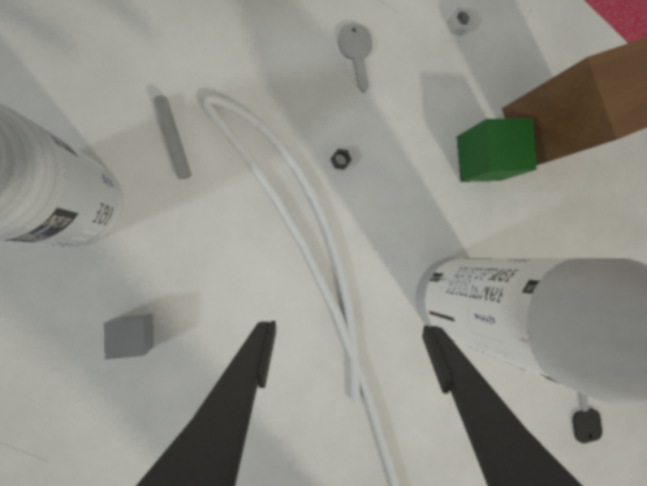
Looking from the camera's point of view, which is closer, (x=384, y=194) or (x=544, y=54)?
(x=384, y=194)

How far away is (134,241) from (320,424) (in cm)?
17.4

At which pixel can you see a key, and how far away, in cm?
[356,50], 25.9 cm

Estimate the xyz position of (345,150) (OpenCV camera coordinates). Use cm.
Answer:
(1.5, -6.5, 25.0)

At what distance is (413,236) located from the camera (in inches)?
10.43

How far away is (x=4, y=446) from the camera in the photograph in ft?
0.680

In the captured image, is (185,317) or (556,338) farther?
(185,317)

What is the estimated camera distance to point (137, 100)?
0.230 meters

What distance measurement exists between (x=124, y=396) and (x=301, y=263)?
0.454 ft

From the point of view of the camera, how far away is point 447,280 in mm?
229

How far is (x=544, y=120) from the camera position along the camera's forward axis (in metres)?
0.254

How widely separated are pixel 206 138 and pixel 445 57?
0.193 m

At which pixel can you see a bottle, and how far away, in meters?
[552, 318], 0.145 meters

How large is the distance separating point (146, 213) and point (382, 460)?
234mm

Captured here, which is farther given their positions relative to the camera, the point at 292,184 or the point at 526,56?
the point at 526,56

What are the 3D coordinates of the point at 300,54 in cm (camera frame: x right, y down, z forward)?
(-1.7, -13.5, 25.4)

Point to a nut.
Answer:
(345, 155)

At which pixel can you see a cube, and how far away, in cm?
(128,336), 20.4 cm

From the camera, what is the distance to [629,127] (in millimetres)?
217

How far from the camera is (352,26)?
0.259m

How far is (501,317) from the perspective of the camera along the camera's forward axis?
173 millimetres

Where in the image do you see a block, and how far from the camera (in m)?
[496,150], 0.241 m
